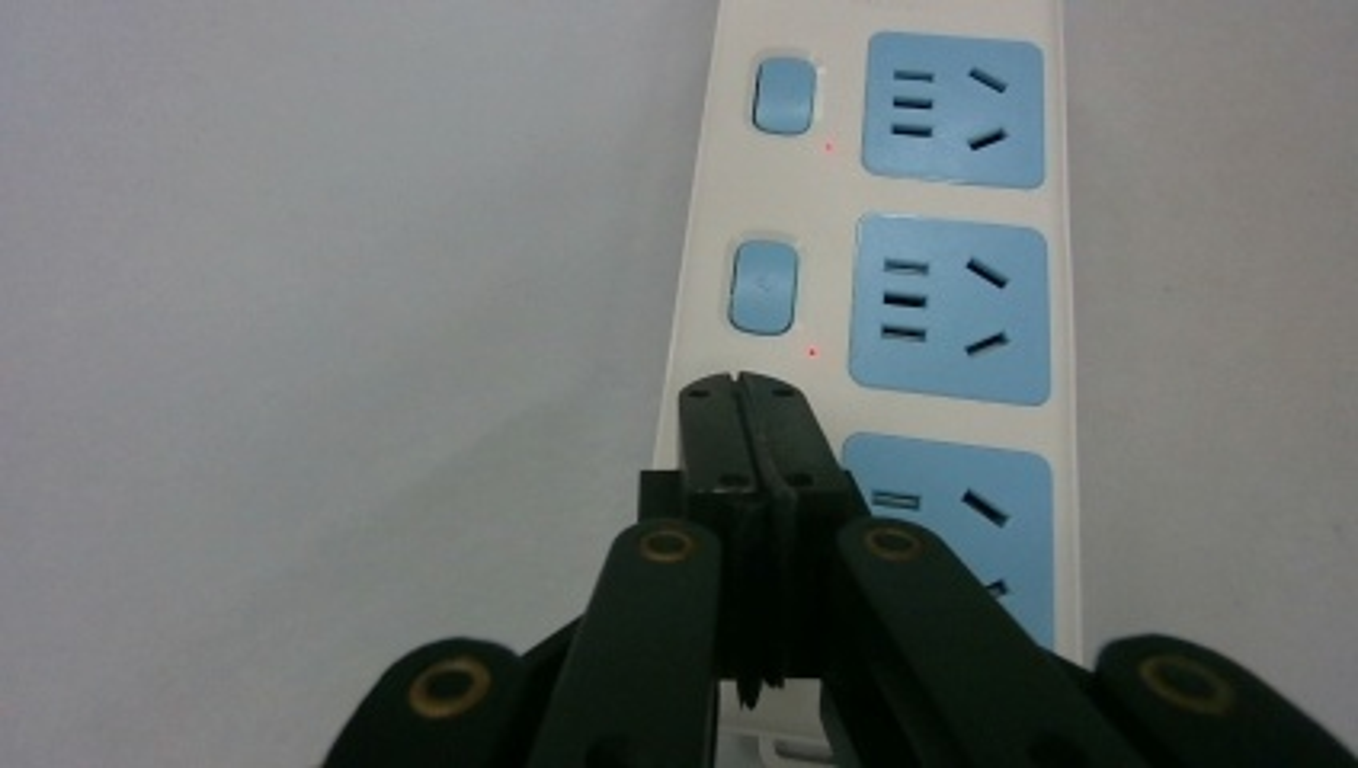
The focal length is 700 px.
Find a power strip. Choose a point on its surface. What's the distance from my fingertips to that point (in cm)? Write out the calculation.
Where the fingertips would meet: pixel (738, 430), depth ≈ 11.4 cm
Power strip: pixel (875, 280), depth ≈ 12.6 cm
Ahead = object depth − fingertip depth = 12.6 − 11.4 = 1.2 cm
Right of the fingertips ≈ 2.6 cm
Down from the fingertips ≈ -2.6 cm
Straight-line distance = √(ahead² + right² + down²) = √(1.2² + 2.6² + (-2.6)²) = 3.9 cm
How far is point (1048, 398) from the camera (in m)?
0.118
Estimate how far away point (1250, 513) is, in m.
0.140
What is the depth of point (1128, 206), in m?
0.161
